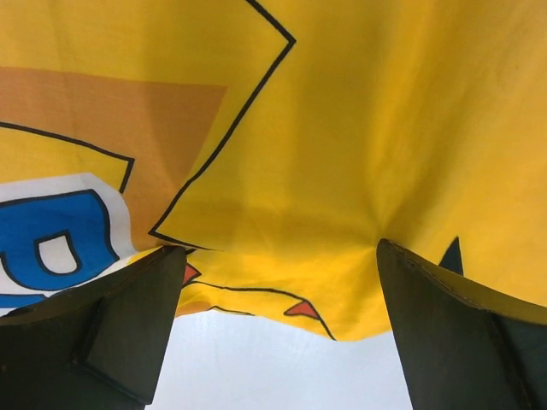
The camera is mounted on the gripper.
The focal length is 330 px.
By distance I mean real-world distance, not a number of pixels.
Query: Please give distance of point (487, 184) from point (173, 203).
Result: ~12.9 centimetres
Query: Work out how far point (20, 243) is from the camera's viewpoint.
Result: ~12.4 centimetres
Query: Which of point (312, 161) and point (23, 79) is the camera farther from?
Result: Point (312, 161)
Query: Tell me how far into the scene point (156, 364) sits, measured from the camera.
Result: ~11.7 centimetres
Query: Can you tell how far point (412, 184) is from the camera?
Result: ~13.5 centimetres
